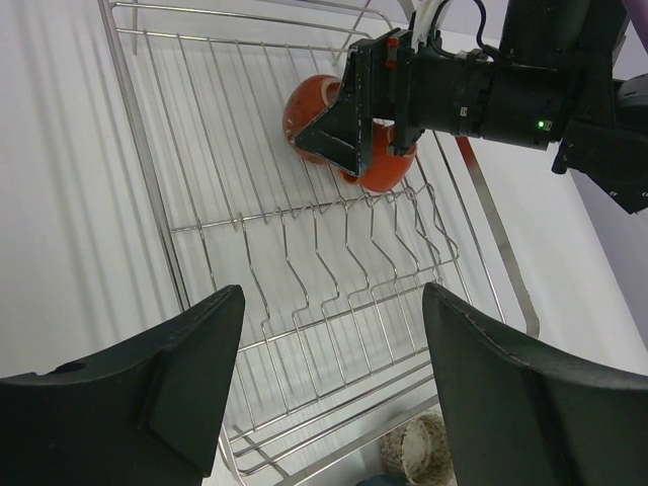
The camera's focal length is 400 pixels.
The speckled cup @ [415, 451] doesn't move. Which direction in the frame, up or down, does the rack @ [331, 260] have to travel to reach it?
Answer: down
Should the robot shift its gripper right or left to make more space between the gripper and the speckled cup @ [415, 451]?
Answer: left
